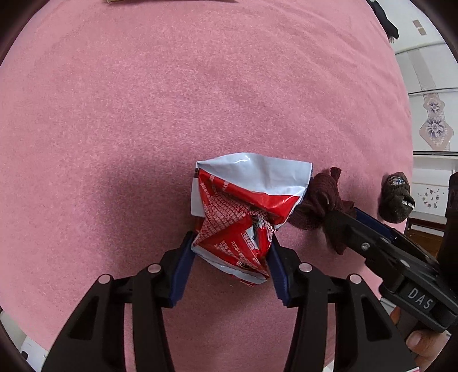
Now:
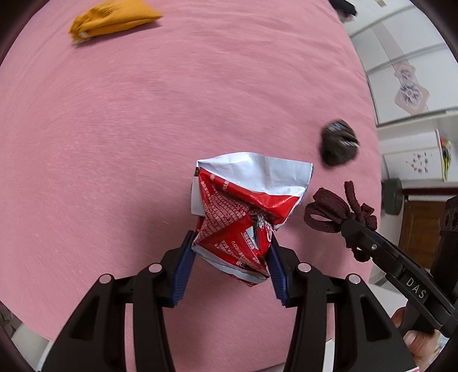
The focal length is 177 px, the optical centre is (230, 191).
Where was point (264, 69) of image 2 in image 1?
[353, 101]
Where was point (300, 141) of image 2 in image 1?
[370, 191]
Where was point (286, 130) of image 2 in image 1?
[363, 179]
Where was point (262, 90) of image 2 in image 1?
[351, 128]
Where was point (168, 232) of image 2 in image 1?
[237, 293]
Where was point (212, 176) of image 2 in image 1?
moved
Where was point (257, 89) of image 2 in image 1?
[348, 126]
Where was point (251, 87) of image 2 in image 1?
[344, 122]
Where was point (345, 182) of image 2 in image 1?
moved
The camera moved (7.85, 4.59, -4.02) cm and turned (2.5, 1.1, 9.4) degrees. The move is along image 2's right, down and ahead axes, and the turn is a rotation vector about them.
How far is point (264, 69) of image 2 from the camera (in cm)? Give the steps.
Match in image 1: (353, 101)
Lens distortion: too large to triangulate
Depth by eye: about 20.1 cm
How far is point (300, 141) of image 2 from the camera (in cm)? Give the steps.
Match in image 1: (370, 191)
Lens distortion: too large to triangulate
Depth by eye: about 21.6 cm
